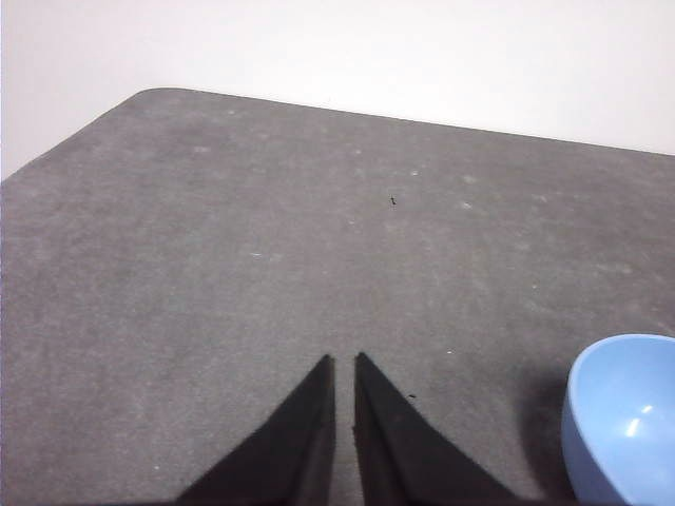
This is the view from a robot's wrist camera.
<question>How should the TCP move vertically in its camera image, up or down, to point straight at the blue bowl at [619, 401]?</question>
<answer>down</answer>
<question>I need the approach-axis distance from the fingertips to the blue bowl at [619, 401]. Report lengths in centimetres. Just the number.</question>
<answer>10.9</answer>
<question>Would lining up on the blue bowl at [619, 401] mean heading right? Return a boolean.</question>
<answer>True</answer>
